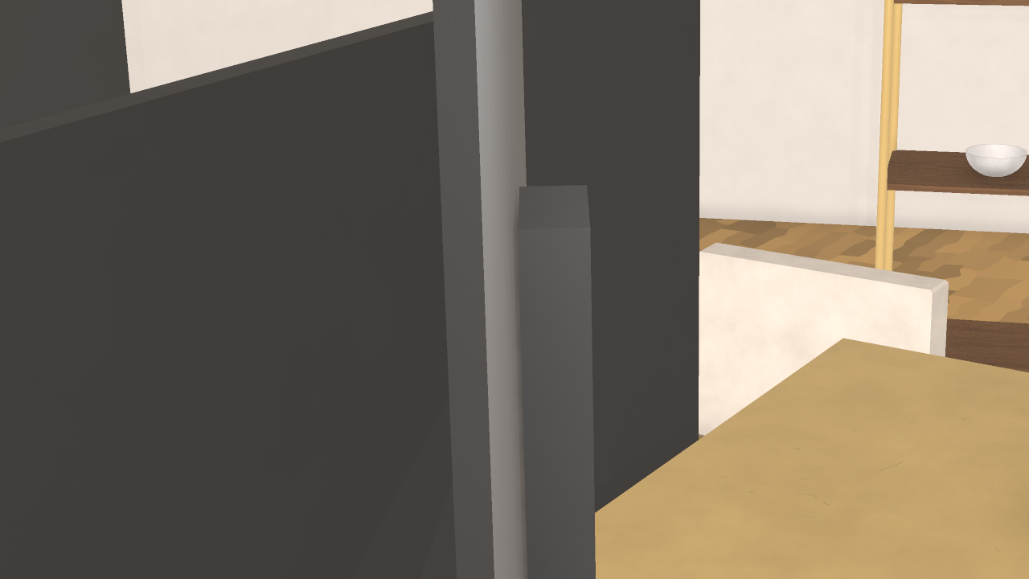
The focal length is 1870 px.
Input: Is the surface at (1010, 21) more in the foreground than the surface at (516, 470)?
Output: no
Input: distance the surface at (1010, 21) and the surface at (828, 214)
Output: 53.0 cm
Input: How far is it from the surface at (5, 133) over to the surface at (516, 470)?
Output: 34.9 cm
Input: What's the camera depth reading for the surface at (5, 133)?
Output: 84.1 cm
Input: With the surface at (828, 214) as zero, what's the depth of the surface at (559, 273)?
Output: -318.6 cm
